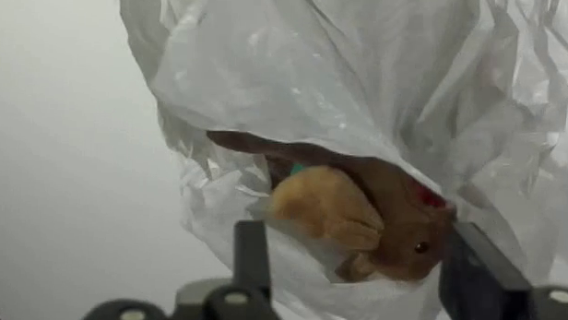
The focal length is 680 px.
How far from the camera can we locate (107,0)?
0.523 meters

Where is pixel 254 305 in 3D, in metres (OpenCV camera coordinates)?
(-0.006, 0.027, 0.123)

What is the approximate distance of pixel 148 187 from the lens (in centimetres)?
58.5

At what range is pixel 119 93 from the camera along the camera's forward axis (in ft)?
1.824

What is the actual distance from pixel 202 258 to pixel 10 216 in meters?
0.232

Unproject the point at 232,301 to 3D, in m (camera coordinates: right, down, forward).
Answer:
(-0.009, 0.026, 0.123)

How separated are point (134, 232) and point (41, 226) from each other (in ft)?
0.396

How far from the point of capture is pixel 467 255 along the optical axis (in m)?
0.156

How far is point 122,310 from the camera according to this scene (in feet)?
0.379

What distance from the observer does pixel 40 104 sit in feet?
1.971

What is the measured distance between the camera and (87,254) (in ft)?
2.150

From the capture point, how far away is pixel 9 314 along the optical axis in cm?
75.9

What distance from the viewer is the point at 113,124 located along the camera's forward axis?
57.3 centimetres

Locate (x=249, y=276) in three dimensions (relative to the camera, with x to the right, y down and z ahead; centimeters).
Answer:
(-0.7, 2.4, 13.6)

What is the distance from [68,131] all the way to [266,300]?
1.675ft
